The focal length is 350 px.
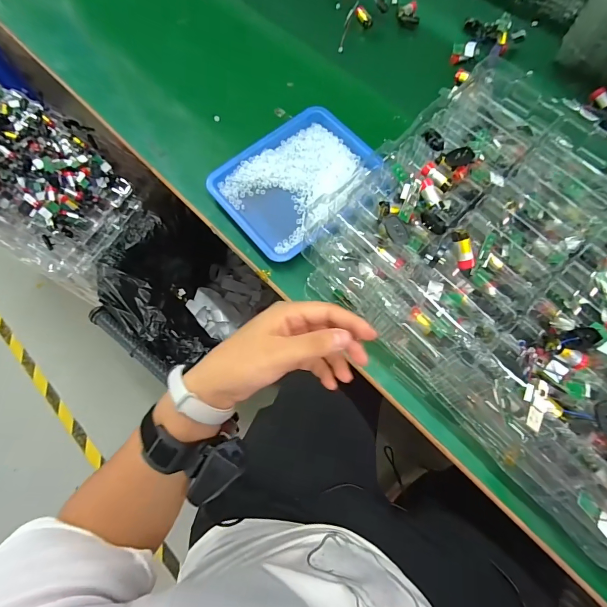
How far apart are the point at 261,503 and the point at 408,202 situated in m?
0.435

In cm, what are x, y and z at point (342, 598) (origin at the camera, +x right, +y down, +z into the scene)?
(3.6, 27.0, 32.2)

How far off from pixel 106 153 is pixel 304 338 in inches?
31.32

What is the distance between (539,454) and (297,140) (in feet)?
1.609

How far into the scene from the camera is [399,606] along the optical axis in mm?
358

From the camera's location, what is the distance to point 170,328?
2.154 ft

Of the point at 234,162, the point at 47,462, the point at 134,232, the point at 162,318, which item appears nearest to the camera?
the point at 234,162

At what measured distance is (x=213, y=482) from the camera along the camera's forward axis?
0.310 m

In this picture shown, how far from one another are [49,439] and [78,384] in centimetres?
30.3

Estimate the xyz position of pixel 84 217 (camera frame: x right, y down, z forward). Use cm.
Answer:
(-45.3, -17.8, 72.7)

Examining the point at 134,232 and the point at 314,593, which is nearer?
the point at 314,593

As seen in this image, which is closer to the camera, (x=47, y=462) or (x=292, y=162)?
(x=292, y=162)

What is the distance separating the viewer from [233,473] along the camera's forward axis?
0.996 ft

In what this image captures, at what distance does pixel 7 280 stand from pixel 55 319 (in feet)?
0.694

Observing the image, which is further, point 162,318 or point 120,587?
point 162,318

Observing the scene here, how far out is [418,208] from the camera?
1.277 ft

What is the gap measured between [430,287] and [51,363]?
160.4cm

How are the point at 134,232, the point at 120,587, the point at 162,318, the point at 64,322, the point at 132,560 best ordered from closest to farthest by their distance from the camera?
the point at 120,587
the point at 132,560
the point at 162,318
the point at 134,232
the point at 64,322

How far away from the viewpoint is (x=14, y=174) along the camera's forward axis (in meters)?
0.729

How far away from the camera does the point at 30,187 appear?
0.710 m

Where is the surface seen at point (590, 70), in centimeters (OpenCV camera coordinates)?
(45.6, -37.1, 56.0)

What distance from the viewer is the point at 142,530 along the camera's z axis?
32.4 centimetres

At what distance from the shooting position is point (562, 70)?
1.920ft
